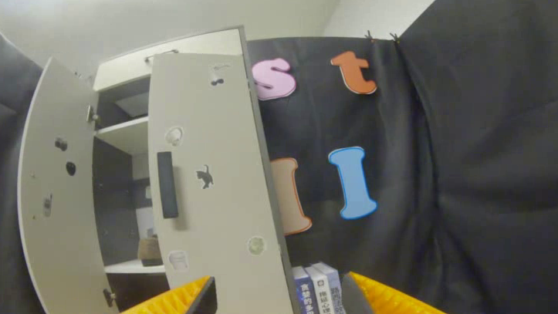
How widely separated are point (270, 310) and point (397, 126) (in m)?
0.93

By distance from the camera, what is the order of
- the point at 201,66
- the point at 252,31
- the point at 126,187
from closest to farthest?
the point at 201,66 → the point at 126,187 → the point at 252,31

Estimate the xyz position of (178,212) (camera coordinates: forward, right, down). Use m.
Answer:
(0.471, -0.209, 0.128)

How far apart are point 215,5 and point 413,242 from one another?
223.9 cm

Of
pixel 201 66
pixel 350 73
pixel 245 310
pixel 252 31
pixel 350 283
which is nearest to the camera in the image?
pixel 350 283

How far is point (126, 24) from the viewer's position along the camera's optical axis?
144.5cm

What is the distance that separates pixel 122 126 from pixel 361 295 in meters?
0.76

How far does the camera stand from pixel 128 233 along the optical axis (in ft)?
2.26

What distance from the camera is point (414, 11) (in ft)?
3.23

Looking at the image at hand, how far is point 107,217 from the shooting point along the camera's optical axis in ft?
1.95

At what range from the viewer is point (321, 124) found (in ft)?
3.17

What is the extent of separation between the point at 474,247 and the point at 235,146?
100.3 centimetres

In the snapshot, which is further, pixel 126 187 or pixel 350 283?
pixel 126 187

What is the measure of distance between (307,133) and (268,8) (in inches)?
63.59

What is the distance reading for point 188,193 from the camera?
0.49m

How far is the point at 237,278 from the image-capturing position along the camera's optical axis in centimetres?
46.5

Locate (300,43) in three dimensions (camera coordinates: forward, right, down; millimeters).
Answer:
(1080, 104, -627)

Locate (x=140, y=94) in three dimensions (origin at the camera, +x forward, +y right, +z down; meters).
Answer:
(0.740, -0.481, -0.257)

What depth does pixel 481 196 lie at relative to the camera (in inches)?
28.02

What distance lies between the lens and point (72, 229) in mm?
410

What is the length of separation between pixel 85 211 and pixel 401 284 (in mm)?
1199

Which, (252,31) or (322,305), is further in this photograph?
(252,31)
